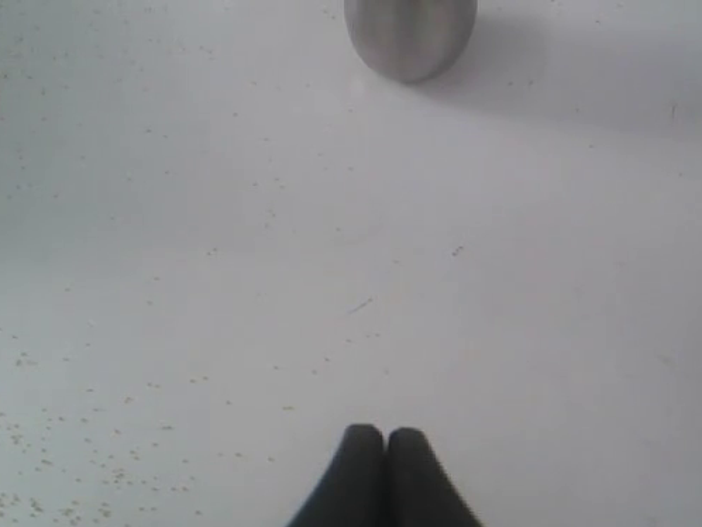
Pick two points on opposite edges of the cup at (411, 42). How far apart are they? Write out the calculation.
True size ≈ 6.6 cm
Opposite edges: (351, 42), (467, 42)
Size in the image = 467 - 351 = 116 px
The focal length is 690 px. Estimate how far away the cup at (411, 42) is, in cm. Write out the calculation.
Depth = focal length × true size / size in the image = 690 × 6.6 / 116 = 39.3 cm
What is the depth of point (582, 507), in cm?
33.4
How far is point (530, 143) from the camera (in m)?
0.41
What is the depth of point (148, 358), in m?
0.36
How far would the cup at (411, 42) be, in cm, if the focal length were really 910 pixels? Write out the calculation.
Depth = focal length × true size / size in the image = 910 × 6.6 / 116 = 51.8 cm
